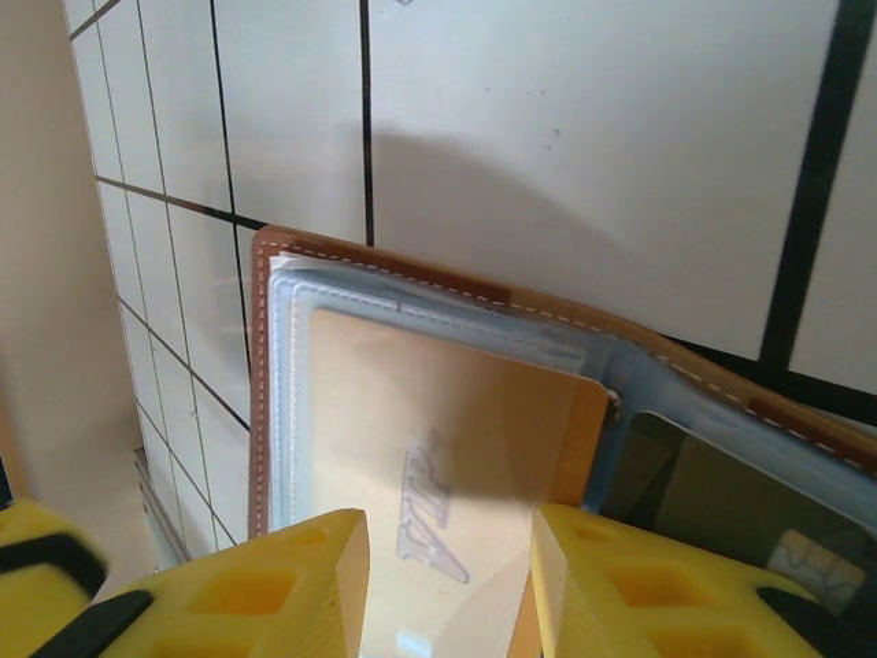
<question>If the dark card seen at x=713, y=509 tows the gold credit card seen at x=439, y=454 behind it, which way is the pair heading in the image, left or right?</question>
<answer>right</answer>
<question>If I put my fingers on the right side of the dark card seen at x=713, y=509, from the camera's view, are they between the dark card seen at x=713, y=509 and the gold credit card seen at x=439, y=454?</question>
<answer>no</answer>
